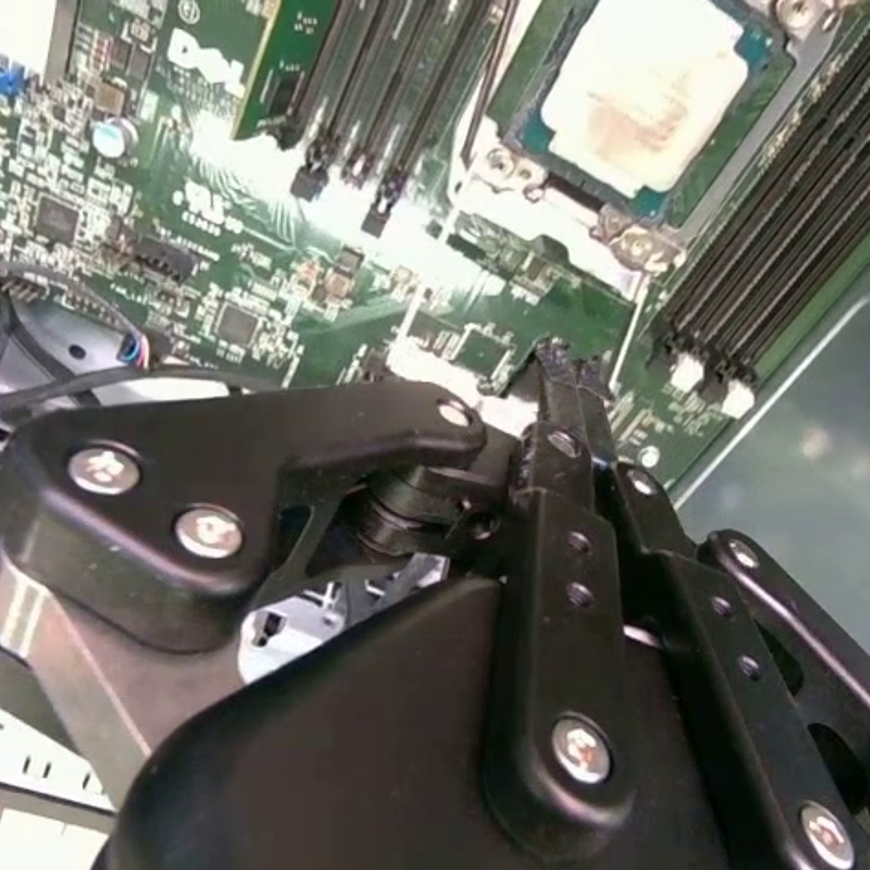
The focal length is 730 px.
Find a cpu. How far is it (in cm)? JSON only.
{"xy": [656, 94], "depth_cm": 18.8}
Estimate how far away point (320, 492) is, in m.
0.094
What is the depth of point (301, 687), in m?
0.062
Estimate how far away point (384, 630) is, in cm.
7.3
